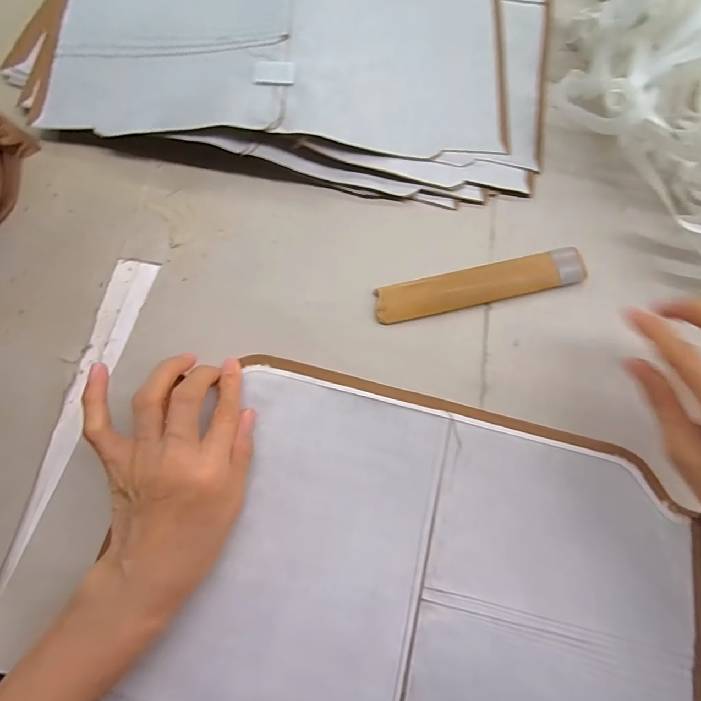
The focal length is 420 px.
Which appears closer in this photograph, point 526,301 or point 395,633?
point 395,633

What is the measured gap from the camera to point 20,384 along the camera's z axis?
32.0 cm

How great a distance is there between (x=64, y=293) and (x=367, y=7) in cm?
35.6

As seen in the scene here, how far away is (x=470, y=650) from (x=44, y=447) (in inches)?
12.53

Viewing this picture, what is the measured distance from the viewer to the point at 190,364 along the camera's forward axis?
0.30m

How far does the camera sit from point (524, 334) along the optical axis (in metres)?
0.33

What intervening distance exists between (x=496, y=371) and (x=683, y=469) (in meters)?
0.13

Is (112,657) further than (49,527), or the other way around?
(49,527)

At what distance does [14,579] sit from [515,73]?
54.9 cm

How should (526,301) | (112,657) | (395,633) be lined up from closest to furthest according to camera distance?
1. (112,657)
2. (395,633)
3. (526,301)

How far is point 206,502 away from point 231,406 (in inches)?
2.51

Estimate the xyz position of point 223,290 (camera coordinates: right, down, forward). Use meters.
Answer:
(-0.100, -0.050, 0.337)

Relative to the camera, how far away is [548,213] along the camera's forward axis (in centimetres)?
34.7

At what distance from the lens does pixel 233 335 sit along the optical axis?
33.3cm

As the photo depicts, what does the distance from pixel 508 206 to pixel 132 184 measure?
0.32 m

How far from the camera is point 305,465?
316 mm

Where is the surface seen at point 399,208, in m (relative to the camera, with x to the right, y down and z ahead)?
(0.042, -0.121, 0.344)

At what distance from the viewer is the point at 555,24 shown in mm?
380

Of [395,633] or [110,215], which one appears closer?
[395,633]

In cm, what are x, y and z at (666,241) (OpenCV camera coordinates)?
(26.2, -9.2, 33.0)

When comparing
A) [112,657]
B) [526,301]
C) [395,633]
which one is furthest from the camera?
[526,301]

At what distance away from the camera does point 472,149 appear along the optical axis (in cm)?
34.6

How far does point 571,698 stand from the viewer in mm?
292
